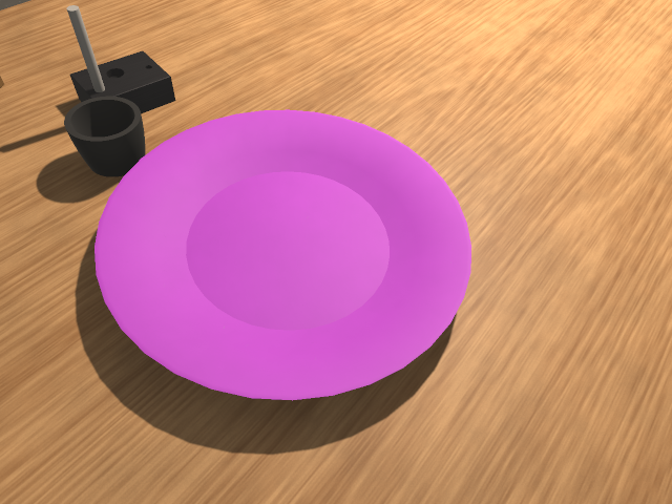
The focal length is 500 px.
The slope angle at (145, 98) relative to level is 90°.
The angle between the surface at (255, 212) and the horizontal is 0°.
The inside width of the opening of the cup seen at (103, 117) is 45 millimetres.
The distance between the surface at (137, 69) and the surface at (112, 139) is 112 millimetres.
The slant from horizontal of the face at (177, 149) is 25°.
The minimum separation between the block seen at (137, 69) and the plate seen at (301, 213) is 70 millimetres.
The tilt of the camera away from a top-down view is 38°.
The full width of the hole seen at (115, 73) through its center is 15 millimetres.
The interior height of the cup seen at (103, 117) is 36 millimetres.
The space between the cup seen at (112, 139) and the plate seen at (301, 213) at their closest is 13 millimetres.
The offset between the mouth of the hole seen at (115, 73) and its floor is 6 millimetres.
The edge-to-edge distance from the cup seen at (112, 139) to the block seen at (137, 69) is 16 millimetres.
